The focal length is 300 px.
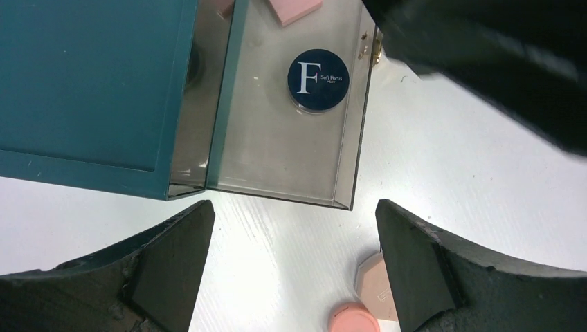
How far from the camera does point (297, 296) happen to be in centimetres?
32.9

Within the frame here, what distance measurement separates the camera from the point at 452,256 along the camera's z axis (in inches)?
3.08

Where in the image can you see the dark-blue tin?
[318,79]

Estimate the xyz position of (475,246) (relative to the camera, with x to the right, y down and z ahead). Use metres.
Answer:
(0.052, 0.023, 0.087)

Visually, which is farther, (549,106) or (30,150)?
(30,150)

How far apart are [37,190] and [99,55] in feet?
0.81

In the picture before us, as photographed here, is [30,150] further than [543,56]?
Yes

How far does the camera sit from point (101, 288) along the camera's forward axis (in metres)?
0.06

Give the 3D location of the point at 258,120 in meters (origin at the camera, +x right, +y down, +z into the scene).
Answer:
(-0.044, -0.052, 0.329)

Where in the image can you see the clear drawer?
(264,151)

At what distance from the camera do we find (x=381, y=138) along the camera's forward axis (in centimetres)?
33.5

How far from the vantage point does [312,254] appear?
1.083ft

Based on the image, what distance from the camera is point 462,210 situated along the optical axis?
13.27 inches

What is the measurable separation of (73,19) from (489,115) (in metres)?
0.39

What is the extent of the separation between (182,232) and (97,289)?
0.149 feet

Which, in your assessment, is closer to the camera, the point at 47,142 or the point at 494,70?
the point at 494,70

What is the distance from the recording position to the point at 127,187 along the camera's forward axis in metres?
0.16

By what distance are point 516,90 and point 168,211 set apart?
324 millimetres

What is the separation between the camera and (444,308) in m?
0.08
